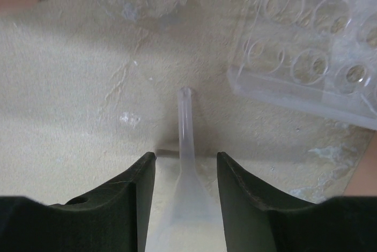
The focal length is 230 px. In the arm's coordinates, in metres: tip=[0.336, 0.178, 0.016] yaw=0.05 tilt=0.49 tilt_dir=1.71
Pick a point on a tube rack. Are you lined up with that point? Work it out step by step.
Tube rack: pixel (332, 81)
Going straight down, the gripper lands at: (186, 152)
Offset right in the image ≈ 0.083 m
Offset up in the image ≈ 0.049 m
Image right, in the arm's axes = (cos(yaw), sin(yaw)) = (cos(0.05), sin(0.05)) = (0.999, 0.050)
Image up, in the arm's axes = (-sin(yaw), cos(yaw)) = (-0.050, 0.999)
Move = offset right × image right + offset up × image up = 0.083 × (0.999, 0.050) + 0.049 × (-0.050, 0.999) = (0.080, 0.053) m
New position = tip + move = (0.336, 0.178) + (0.080, 0.053) = (0.416, 0.231) m
Distance to move = √(0.080² + 0.053²) = 0.096 m
Lined up (within 0.02 m)? 0.096 ≥ 0.02, so no
